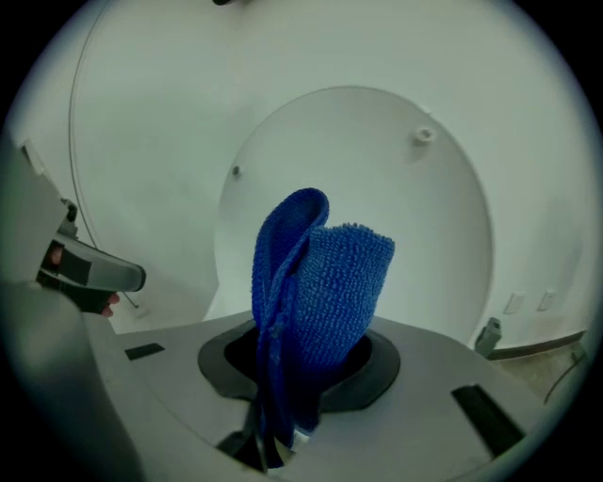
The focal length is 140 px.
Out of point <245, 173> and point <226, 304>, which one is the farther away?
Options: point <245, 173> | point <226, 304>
point <226, 304>
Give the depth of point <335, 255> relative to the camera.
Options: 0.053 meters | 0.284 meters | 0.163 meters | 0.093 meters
0.053 meters
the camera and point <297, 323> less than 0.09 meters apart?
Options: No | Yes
Yes
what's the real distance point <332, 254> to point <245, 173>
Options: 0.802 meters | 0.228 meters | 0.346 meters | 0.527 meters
0.228 meters
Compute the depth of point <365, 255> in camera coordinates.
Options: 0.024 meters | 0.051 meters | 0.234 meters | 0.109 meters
0.051 meters
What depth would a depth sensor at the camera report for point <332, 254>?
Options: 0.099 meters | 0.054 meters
0.054 meters
